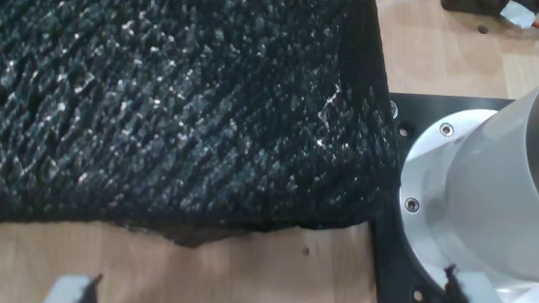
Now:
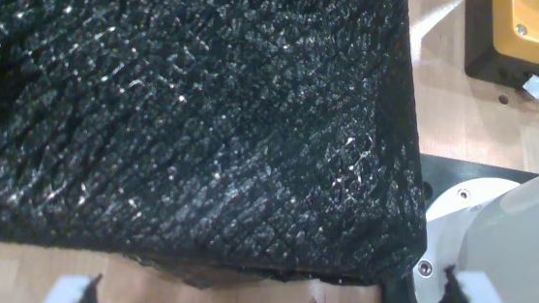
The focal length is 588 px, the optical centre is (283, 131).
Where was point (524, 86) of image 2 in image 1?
[502, 13]
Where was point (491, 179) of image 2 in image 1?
[473, 111]
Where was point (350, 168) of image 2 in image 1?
[317, 115]
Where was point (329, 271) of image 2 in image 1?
[304, 218]
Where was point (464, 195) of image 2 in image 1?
[446, 129]
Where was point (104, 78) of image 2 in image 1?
[62, 53]
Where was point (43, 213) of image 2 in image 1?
[17, 191]
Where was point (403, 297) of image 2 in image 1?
[393, 235]
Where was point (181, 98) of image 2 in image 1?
[140, 64]
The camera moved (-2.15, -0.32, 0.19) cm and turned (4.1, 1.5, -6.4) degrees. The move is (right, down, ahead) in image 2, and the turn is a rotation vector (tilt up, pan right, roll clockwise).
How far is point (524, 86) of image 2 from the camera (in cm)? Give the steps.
Same point in image 1: (502, 13)
Lens distortion: small
With the camera's turn undone = (502, 13) rotated by (-4.1, -1.5, 6.4) degrees = (492, 81)
Shift in x = 492 − 524 = -32 px
Pixels from centre = 492 − 283 = 209 px
Depth = (focal length × move right − pixels from centre × move ahead) ÷ shift = (588 × (-2.15) − 209 × 0.19) ÷ (-32) = (-1264.2 − 39.71) ÷ (-32) = -1303.91 ÷ (-32) = 40.7 cm
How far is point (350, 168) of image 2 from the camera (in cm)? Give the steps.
Same point in image 1: (317, 115)
Lens distortion: small
With the camera's turn undone = (317, 115) rotated by (-4.1, -1.5, 6.4) degrees = (301, 160)
Shift in x = 301 − 350 = -49 px
Pixels from centre = 301 − 283 = 18 px
Depth = (focal length × move right − pixels from centre × move ahead) ÷ shift = (588 × (-2.15) − 18 × 0.19) ÷ (-49) = (-1264.2 − 3.42) ÷ (-49) = -1267.62 ÷ (-49) = 25.9 cm
